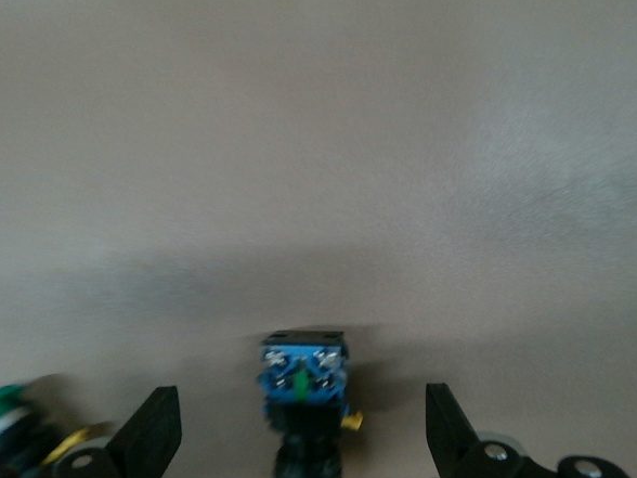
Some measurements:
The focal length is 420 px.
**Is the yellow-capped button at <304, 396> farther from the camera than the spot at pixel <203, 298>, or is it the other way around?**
Farther: the spot at pixel <203, 298>

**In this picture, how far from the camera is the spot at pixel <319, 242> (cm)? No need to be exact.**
Approximately 20 centimeters.

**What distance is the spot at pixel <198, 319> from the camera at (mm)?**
The spot at pixel <198, 319> sits about 206 millimeters away.

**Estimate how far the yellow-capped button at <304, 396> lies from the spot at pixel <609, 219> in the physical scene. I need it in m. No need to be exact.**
Roughly 0.15 meters in a straight line.

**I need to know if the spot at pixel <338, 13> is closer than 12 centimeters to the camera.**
No.

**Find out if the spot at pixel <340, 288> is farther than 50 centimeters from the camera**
No.

